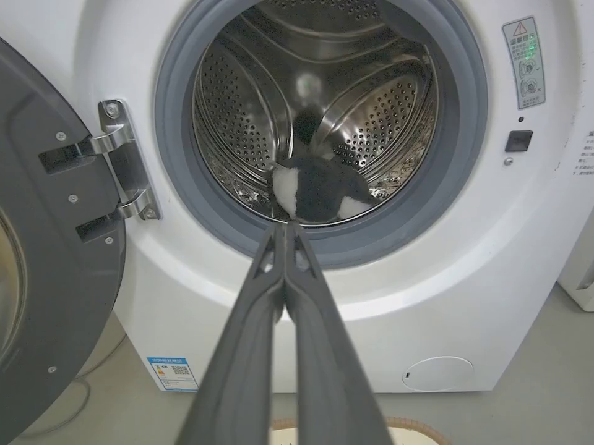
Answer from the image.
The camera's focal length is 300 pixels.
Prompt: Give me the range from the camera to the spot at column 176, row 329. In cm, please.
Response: It's 45.9 centimetres away.

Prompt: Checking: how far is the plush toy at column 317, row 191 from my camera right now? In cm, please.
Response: 44.4 centimetres or so.

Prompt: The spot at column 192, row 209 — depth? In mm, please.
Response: 363 millimetres or so.

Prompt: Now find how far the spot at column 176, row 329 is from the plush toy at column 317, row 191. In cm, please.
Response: I'd say 29.9 centimetres.

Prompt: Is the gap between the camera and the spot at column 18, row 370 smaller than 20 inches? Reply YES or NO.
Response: YES

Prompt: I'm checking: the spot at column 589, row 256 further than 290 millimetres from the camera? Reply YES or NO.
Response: YES

